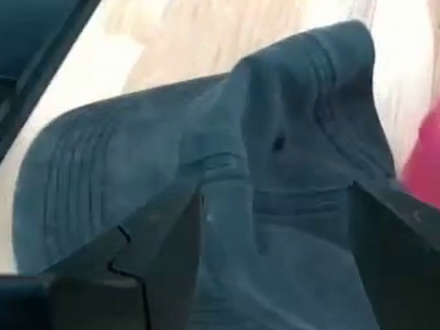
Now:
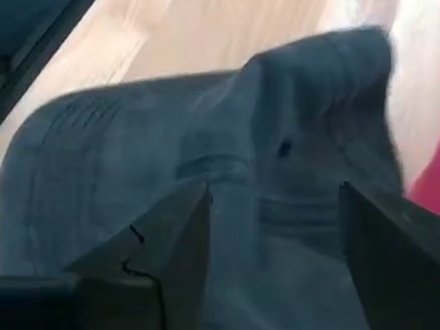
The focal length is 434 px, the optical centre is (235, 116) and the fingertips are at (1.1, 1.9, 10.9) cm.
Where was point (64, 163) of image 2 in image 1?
[73, 174]
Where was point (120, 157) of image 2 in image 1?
[125, 165]
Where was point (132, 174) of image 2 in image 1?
[137, 179]
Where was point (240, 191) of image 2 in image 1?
[237, 186]
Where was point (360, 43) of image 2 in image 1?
[341, 37]
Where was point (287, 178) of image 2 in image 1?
[283, 171]
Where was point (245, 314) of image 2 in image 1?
[250, 296]
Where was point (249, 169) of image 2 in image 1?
[244, 165]
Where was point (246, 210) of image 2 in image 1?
[244, 203]
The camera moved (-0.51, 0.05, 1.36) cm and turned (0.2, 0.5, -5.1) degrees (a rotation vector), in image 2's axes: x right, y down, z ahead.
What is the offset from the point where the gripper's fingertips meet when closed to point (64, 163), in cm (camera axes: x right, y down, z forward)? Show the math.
Match in image 1: (73, 174)
Lens distortion: small
With the camera's turn undone = (73, 174) rotated by (-0.2, -0.5, 5.1) degrees = (64, 161)
Disparity in y = 161 - 163 = -2 px, too small to triangulate
Estimated depth: about 17.0 cm
Right of the camera = (x - centre x) * depth / focal length = (64 - 235) * 17.0 / 434 = -6.7 cm
Down from the camera = (y - centre y) * depth / focal length = (163 - 116) * 17.0 / 434 = 1.8 cm
Offset = (right, down, depth) - fingertips = (-6.7, 1.8, 17.0) - (1.1, 1.9, 10.9) = (-7.8, -0.1, 6.1) cm
Would closing now pinch that exact spot? no
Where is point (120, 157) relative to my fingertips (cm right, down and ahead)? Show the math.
Match in image 1: (125, 165)
Lens distortion: small
With the camera's turn undone = (125, 165) rotated by (-0.2, -0.5, 5.1) degrees = (117, 156)
Disparity in x = 117 - 120 = -3 px, too small to triangulate
Estimated depth: about 17.1 cm
Right of the camera = (x - centre x) * depth / focal length = (120 - 235) * 17.1 / 434 = -4.5 cm
Down from the camera = (y - centre y) * depth / focal length = (157 - 116) * 17.1 / 434 = 1.6 cm
Offset = (right, down, depth) - fingertips = (-4.5, 1.6, 17.1) - (1.1, 1.9, 10.9) = (-5.6, -0.3, 6.2) cm
Would closing now pinch that exact spot? no
